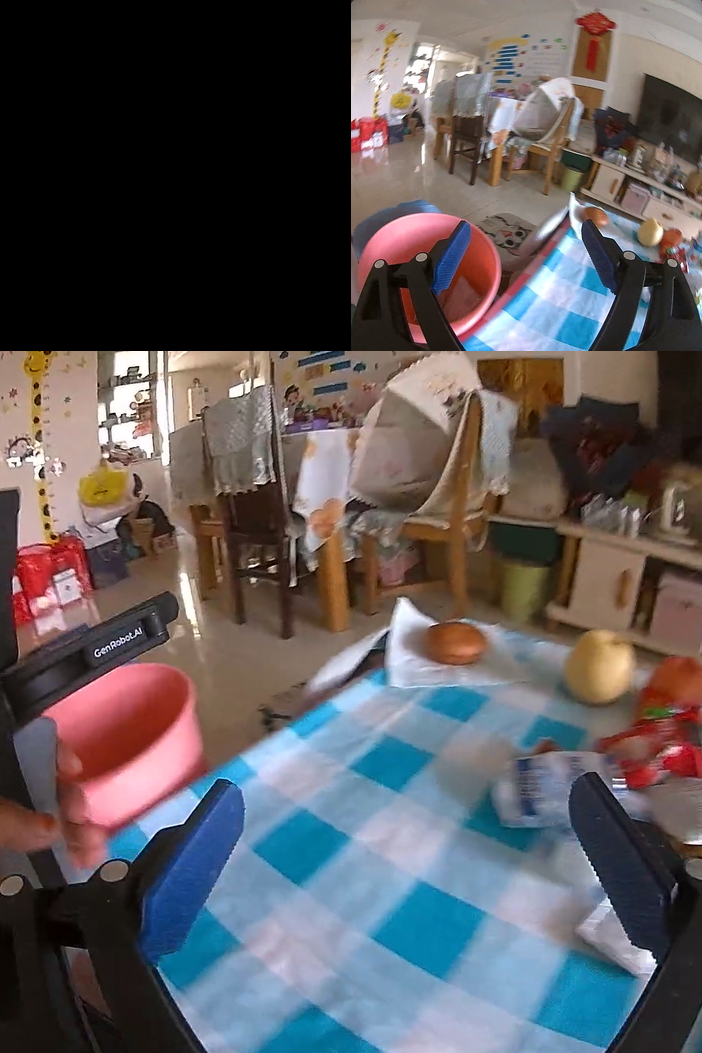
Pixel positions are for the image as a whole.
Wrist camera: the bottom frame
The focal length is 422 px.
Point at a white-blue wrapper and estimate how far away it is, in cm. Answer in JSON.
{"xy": [532, 797], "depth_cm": 28.5}
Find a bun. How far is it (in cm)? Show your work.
Position in the image: (457, 643)
Endpoints: (421, 644), (488, 644)
Size in the image = 488 - 421 = 67 px
Physical size ≈ 8.0 cm
Distance from the camera = focal length × physical size / size in the image = 422 × 8.0 / 67 = 50.4 cm
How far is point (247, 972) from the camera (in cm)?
18.7
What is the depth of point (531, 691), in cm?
45.1
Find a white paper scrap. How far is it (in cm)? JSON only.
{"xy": [612, 944], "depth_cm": 19.0}
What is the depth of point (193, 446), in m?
1.445
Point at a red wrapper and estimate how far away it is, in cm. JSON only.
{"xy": [660, 749], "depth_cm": 30.4}
